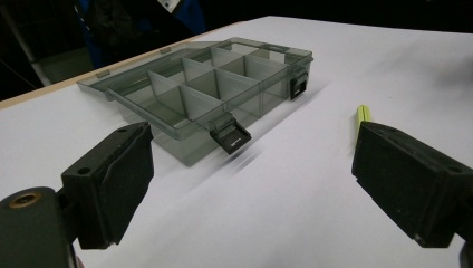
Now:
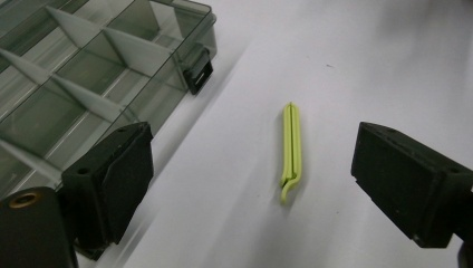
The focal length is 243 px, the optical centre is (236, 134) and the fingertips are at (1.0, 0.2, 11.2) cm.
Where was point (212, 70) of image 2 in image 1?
[304, 90]
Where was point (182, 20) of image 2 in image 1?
[287, 61]
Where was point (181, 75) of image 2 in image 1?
[288, 82]
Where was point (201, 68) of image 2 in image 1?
[301, 81]
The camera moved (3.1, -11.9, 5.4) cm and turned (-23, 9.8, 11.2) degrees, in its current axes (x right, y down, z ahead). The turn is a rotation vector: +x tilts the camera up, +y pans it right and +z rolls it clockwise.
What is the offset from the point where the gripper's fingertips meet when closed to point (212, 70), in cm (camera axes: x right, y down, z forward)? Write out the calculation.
In image 1: (304, 90)
Lens distortion: small
Without the rotation = (304, 90) rotated by (23, -9.8, -11.2) degrees = (247, -32)
Parallax in y = -32 - 70 = -102 px
Pixels from centre = -32 - 134 = -166 px
Depth = (focal length * move down - pixels from centre * move ahead) / parallax = (243 * (-11.9) - (-166) * 5.4) / (-102) = (-2891.7 - (-896.4)) / (-102) = -1995.3 / (-102) = 19.6 cm
Right of the camera = (x - centre x) * depth / focal length = (212 - 236) * 19.6 / 243 = -1.9 cm
Down from the camera = (y - centre y) * depth / focal length = (70 - 134) * 19.6 / 243 = -5.2 cm
Offset = (right, down, depth) - fingertips = (-1.9, -5.2, 19.6) - (1.0, 0.2, 11.2) = (-2.9, -5.4, 8.4) cm
Is that point where the fingertips would close? no
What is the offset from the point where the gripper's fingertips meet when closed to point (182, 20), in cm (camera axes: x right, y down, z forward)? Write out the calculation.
In image 1: (287, 61)
Lens distortion: small
Without the rotation = (287, 61) rotated by (23, -9.8, -11.2) degrees = (222, -72)
Parallax in y = -72 - 20 = -92 px
Pixels from centre = -72 - 134 = -206 px
Depth = (focal length * move down - pixels from centre * move ahead) / parallax = (243 * (-11.9) - (-206) * 5.4) / (-92) = (-2891.7 - (-1112.4)) / (-92) = -1779.3 / (-92) = 19.3 cm
Right of the camera = (x - centre x) * depth / focal length = (182 - 236) * 19.3 / 243 = -4.3 cm
Down from the camera = (y - centre y) * depth / focal length = (20 - 134) * 19.3 / 243 = -9.1 cm
Offset = (right, down, depth) - fingertips = (-4.3, -9.1, 19.3) - (1.0, 0.2, 11.2) = (-5.3, -9.3, 8.1) cm
Is that point where the fingertips would close? no
